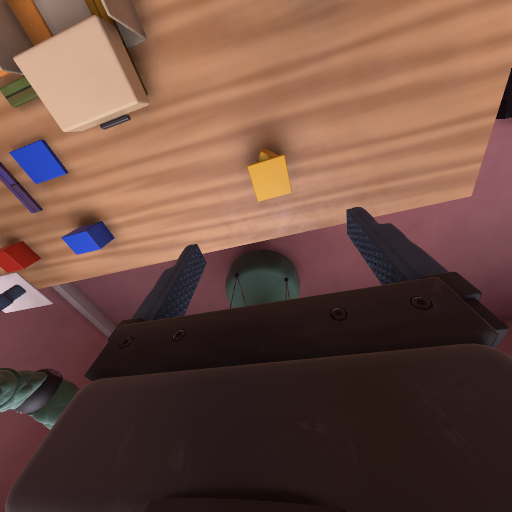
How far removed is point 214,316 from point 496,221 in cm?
186.1

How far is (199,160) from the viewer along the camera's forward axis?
0.405 m

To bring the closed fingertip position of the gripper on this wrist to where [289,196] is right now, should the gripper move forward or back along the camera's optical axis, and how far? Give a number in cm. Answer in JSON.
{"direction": "forward", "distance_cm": 28.5}

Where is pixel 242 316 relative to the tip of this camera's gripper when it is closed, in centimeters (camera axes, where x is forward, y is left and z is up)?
(-8.6, 1.4, -3.3)

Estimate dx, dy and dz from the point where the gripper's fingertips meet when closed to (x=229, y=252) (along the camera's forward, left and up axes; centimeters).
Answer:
(128.0, 19.8, 1.2)

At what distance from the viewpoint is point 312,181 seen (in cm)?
41.7

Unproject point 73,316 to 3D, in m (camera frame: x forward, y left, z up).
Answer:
(1.717, 1.556, -0.516)

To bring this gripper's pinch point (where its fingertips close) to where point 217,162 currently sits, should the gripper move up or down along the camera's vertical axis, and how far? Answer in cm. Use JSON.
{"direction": "up", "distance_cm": 17.5}

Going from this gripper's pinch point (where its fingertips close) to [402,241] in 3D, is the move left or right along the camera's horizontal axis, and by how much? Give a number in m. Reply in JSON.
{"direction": "right", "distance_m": 0.058}

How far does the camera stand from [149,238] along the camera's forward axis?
0.515 metres

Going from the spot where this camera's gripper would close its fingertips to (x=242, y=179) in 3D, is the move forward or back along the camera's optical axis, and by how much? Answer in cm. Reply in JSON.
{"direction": "forward", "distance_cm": 27.0}

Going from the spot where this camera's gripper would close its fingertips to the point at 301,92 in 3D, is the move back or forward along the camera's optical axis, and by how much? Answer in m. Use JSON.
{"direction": "forward", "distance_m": 0.186}

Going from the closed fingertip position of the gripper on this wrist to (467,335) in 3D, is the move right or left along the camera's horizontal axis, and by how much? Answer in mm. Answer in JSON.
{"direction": "right", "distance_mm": 36}

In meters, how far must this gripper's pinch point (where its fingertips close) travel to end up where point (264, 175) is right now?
0.234

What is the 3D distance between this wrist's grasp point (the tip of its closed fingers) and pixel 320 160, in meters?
0.320

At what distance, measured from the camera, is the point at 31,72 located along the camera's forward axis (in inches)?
10.87

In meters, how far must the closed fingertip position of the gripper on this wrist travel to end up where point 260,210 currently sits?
0.319

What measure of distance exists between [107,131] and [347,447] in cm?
53.4

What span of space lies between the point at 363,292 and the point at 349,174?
0.417 meters

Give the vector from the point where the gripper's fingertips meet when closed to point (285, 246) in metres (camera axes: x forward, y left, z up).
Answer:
(1.228, -0.192, 0.052)
